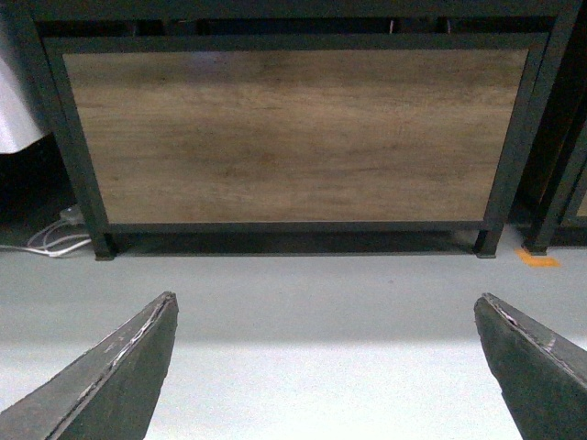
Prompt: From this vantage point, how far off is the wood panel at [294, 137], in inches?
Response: 31.3in.

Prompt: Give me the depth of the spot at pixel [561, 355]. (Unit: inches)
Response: 2.9in.

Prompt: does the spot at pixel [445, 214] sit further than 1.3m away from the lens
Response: No.

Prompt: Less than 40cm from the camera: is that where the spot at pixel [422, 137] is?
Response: No.

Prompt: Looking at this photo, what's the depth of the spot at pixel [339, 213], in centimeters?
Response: 89.6cm.

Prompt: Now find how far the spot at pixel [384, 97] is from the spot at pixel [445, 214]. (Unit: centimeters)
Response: 33.3cm.

